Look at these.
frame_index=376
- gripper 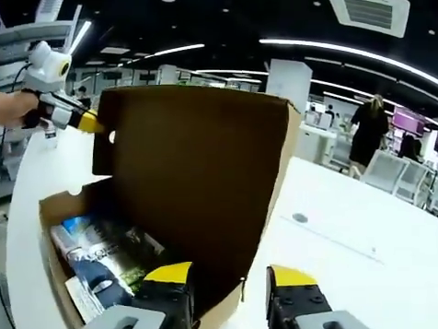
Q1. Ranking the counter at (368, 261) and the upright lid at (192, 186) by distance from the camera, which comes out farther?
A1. counter

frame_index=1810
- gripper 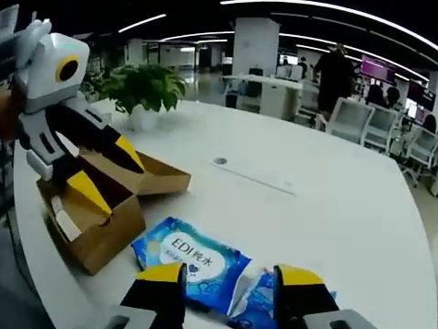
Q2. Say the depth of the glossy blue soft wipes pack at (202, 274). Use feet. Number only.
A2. 0.8

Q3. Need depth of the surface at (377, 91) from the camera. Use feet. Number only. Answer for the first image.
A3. 13.9

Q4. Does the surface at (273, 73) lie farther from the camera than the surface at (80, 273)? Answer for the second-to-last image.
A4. Yes.

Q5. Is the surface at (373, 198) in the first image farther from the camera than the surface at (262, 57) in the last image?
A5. No.

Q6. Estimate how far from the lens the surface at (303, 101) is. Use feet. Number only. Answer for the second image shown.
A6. 9.0

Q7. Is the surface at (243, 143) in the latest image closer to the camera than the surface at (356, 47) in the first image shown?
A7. Yes.

